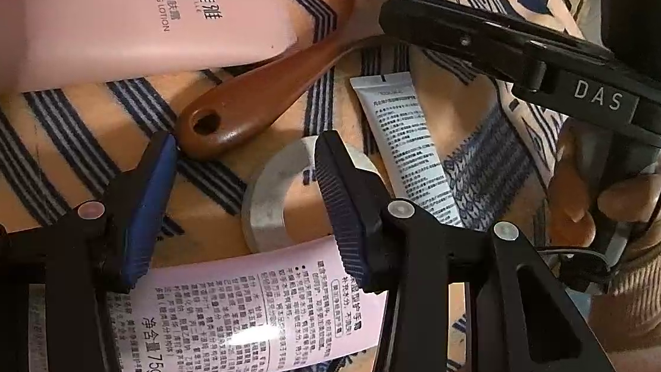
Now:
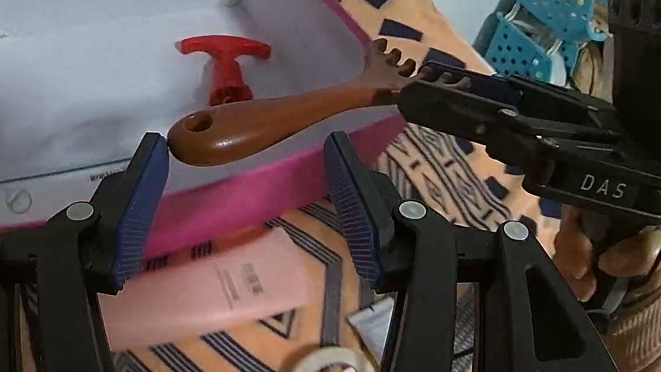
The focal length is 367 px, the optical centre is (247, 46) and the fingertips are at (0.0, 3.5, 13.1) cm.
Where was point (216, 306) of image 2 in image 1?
[141, 27]
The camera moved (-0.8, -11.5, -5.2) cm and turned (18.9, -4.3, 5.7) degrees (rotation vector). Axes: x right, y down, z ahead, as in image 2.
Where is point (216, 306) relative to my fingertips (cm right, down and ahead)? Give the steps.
Match in image 1: (141, 27)
Lens distortion: too large to triangulate
Depth by eye ≈ 17.5 cm
Right of the camera ≈ -1.8 cm
Down from the camera ≈ 15.3 cm
Offset = (right, down, depth) - fingertips = (-1.8, 15.3, 17.5) - (0.0, 3.5, 13.1) = (-1.8, 11.8, 4.4) cm
Between the fingers? no
